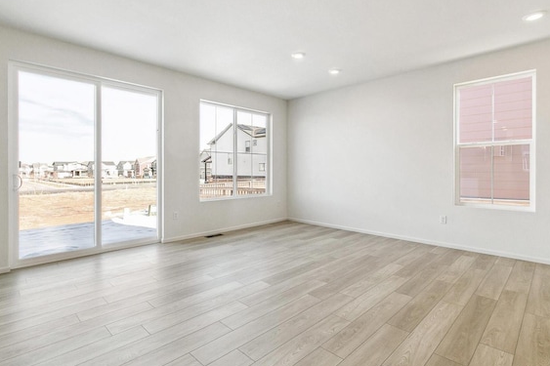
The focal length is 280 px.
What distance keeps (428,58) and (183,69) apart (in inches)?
145

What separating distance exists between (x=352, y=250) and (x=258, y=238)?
1.53 meters

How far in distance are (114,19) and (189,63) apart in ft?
4.46

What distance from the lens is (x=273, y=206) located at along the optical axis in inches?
246

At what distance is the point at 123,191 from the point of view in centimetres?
410

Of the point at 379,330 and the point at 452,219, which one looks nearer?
the point at 379,330

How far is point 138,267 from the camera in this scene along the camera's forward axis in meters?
3.30

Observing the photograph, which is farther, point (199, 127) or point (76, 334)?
point (199, 127)

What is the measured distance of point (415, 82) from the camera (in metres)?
4.50

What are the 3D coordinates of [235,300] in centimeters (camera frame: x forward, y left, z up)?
(253, 35, -105)

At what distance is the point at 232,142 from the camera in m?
5.57

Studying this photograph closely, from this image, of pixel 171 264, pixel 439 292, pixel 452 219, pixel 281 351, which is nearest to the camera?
pixel 281 351

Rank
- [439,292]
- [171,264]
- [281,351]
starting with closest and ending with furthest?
[281,351], [439,292], [171,264]

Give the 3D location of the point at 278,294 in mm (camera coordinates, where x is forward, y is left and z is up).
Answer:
(2657, -33, -1039)

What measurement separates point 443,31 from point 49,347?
15.1ft

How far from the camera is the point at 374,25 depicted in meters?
3.06

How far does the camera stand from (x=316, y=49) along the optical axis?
3.66 m

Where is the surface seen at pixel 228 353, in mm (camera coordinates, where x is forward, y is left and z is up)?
(1799, 300, -1080)

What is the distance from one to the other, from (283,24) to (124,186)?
3141 mm

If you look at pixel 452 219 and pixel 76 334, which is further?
pixel 452 219

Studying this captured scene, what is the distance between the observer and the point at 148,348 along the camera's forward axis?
5.97 ft

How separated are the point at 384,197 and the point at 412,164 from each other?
0.73 meters

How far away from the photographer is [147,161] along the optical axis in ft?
14.2
